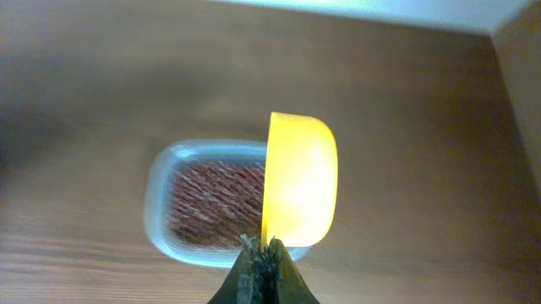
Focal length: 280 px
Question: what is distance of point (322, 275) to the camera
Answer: 33.0 centimetres

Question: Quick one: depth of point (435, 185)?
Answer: 39.4 centimetres

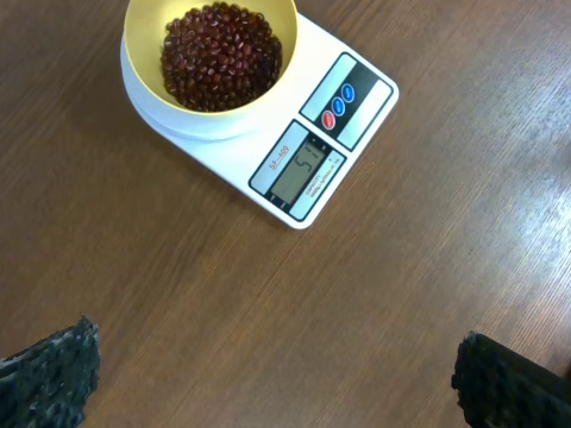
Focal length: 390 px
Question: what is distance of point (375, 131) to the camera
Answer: 34.3 centimetres

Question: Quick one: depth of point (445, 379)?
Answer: 32.3 centimetres

